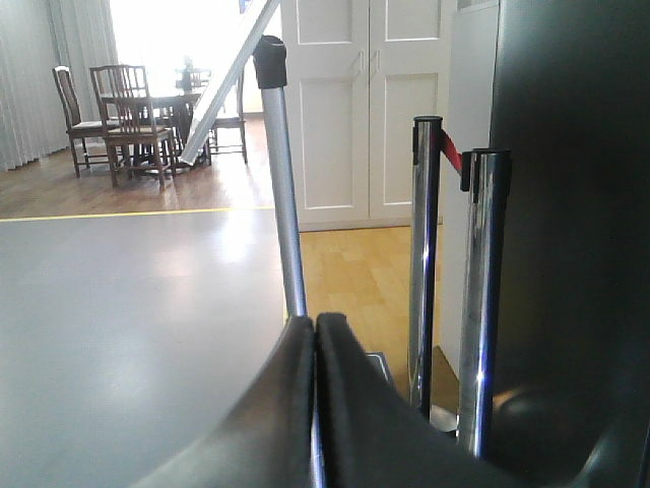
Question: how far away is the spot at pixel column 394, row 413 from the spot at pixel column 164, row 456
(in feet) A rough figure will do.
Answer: 5

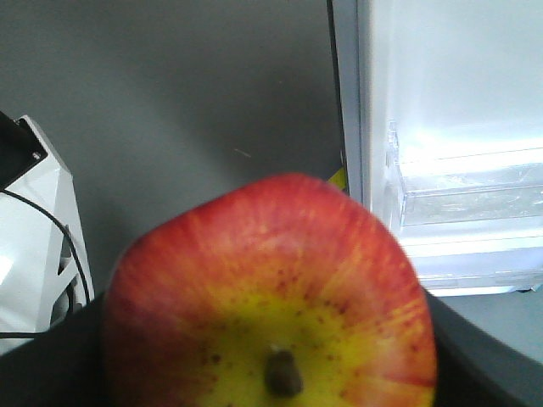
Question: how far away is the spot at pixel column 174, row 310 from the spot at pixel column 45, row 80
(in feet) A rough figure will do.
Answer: 6

